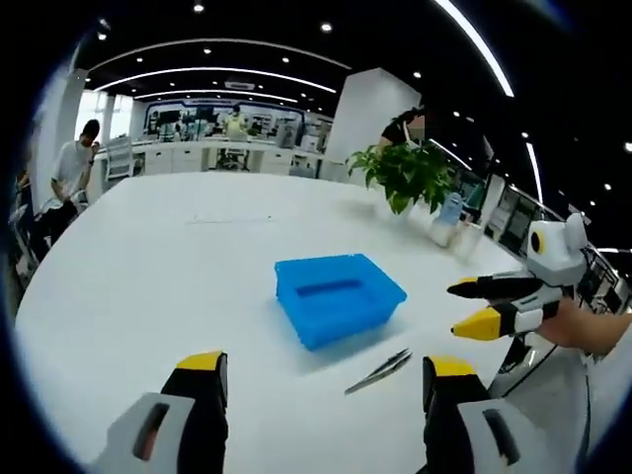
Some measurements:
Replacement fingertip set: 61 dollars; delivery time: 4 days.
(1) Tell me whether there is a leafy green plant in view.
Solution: Yes, there is.
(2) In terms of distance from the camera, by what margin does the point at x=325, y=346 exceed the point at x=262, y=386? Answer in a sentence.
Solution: The additional distance from the camera to the point at x=325, y=346, beyond the point at x=262, y=386, is 0.070 meters.
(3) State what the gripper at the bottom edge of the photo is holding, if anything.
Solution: The gripper is open and isn't holding anything.
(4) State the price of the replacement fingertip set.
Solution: 61 dollars
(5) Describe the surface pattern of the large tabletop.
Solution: The tabletop is plain white with no obvious pattern.
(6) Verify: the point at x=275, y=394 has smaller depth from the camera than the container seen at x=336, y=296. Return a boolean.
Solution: true
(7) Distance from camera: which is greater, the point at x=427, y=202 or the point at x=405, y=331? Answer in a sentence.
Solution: Of the point at x=427, y=202 and the point at x=405, y=331, the more remote from the camera is the point at x=427, y=202.
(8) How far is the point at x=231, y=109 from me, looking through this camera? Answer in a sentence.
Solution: The distance between the lens and the point at x=231, y=109 is 3.635 meters.
